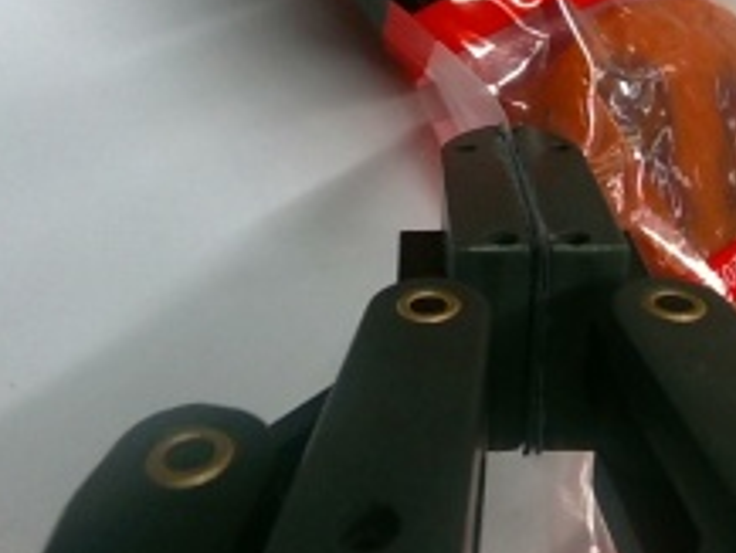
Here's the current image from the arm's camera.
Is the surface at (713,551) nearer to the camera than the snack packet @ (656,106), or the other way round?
the surface at (713,551)
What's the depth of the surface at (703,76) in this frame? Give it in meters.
0.102 m
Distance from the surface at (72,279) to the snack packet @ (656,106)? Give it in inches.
3.2 in
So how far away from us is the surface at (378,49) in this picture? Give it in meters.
0.129 m
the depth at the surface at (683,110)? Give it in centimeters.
9.9 cm
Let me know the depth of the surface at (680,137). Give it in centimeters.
9.8 cm
